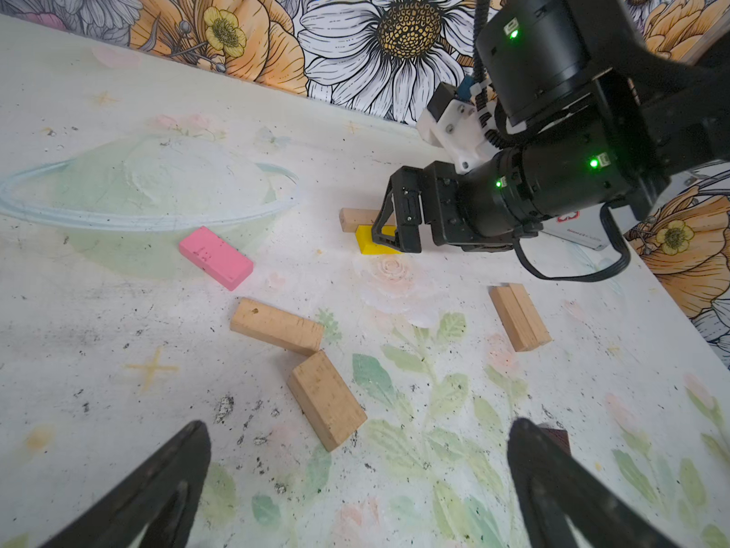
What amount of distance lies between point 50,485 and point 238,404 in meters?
0.10

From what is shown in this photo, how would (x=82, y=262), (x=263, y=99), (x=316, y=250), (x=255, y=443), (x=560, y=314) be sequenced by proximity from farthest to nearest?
(x=263, y=99) → (x=560, y=314) → (x=316, y=250) → (x=82, y=262) → (x=255, y=443)

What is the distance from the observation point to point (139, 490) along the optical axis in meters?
0.07

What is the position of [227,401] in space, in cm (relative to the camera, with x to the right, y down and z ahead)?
(-10.3, 8.8, 23.1)

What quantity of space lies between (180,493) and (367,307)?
24.7cm

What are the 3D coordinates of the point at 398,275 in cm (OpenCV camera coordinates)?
(3.9, 0.1, 36.1)

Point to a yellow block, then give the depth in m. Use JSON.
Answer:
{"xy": [363, 240], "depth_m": 0.357}

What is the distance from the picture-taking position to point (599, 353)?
410 millimetres

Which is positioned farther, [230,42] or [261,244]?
[230,42]

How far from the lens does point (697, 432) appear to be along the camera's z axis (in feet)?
1.29

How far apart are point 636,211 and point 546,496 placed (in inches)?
6.85

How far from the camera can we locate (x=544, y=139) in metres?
0.20

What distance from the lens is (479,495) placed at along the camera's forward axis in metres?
0.26

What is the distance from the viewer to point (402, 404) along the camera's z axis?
27.8 centimetres

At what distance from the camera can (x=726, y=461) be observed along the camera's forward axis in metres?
0.38

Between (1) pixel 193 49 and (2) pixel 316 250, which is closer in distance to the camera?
(2) pixel 316 250

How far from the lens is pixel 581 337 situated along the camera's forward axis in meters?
0.42

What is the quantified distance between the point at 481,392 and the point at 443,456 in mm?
76
